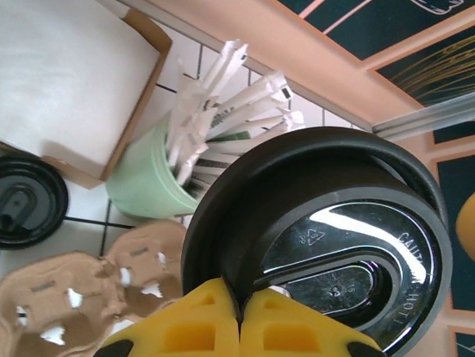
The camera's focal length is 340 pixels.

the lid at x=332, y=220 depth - 90 millimeters
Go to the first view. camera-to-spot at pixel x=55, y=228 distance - 334 millimeters
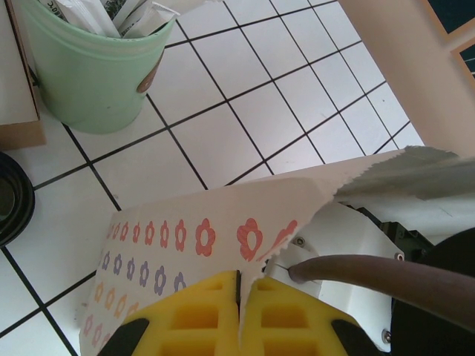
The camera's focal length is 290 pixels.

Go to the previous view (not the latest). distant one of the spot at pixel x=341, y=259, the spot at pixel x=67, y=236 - the spot at pixel x=67, y=236
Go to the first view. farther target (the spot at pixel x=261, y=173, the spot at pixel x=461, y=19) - the spot at pixel x=461, y=19
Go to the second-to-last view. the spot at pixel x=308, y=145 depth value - 92 millimeters
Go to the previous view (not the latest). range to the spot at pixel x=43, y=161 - 336 millimeters
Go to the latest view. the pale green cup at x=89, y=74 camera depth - 221 millimeters
